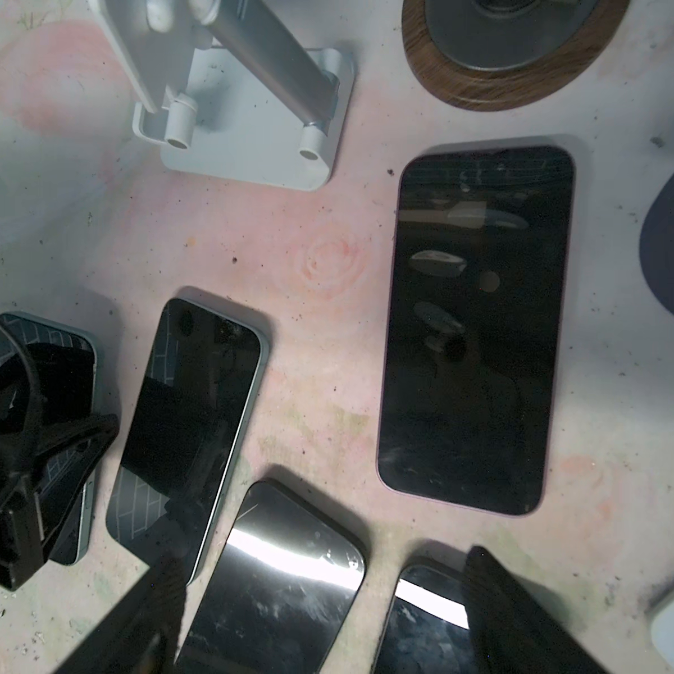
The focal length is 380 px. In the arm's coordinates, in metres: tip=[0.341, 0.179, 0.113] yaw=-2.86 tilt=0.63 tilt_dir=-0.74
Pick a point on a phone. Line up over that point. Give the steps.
Phone: pixel (209, 352)
Spot straight below the gripper: (382, 478)
Gap right in the picture ≈ -0.096 m
Gap up in the picture ≈ 0.058 m
Picture right, in the arm's axes = (cos(yaw), sin(yaw)) = (cos(-2.86), sin(-2.86)) = (-0.961, -0.278)
Picture up, in the arm's axes = (-sin(yaw), cos(yaw)) = (0.278, -0.961)
Move = gap right × picture right + gap up × picture up = -0.096 × (-0.961, -0.278) + 0.058 × (0.278, -0.961) = (0.108, -0.029) m
Goal = tip + move = (0.341, 0.179) + (0.108, -0.029) = (0.449, 0.150) m
Length of the move = √(0.108² + (-0.029)²) = 0.112 m
Lined up before moving (within 0.02 m)? 0.112 ≥ 0.02, so no
